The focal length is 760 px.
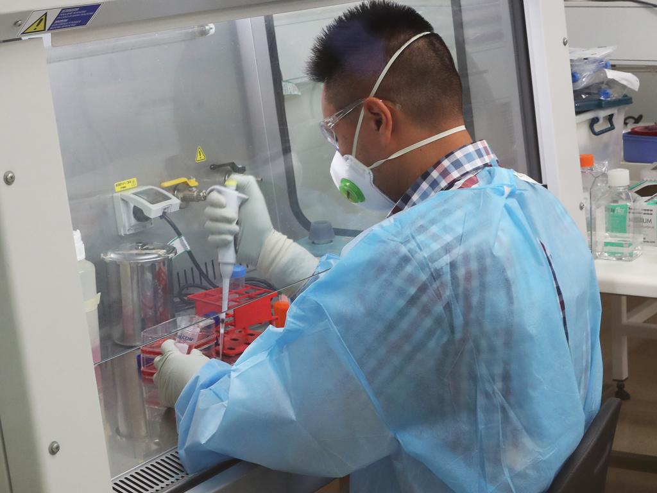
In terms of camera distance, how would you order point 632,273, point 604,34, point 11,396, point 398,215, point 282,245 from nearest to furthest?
point 11,396 < point 398,215 < point 282,245 < point 632,273 < point 604,34

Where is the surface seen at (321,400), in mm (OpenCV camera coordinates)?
(-9, 197, 968)

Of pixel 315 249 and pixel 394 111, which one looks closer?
pixel 394 111

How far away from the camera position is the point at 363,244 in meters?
0.99

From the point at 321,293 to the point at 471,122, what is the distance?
912 mm

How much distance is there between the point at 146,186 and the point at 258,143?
0.85ft

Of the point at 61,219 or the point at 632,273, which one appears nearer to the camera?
the point at 61,219

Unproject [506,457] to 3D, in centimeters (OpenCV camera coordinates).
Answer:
(23, 27, 98)

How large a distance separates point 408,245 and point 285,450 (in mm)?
318

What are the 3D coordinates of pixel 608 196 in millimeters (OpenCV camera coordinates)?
(753, -135, 2037)

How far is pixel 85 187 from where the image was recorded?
1215 mm

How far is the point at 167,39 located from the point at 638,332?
2023 mm

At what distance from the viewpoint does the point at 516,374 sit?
961mm

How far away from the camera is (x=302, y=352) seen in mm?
979

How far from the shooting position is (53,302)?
0.85m

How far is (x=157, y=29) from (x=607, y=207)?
4.59 feet

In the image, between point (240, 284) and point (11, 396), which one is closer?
point (11, 396)

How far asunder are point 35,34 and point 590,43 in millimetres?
2341

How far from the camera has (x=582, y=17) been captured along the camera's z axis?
2723 millimetres

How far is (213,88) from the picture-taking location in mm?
1373

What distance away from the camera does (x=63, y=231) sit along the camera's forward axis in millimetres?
854

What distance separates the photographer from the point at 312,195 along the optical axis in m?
1.53

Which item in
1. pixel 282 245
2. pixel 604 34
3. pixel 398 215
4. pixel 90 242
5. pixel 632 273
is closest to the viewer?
pixel 398 215
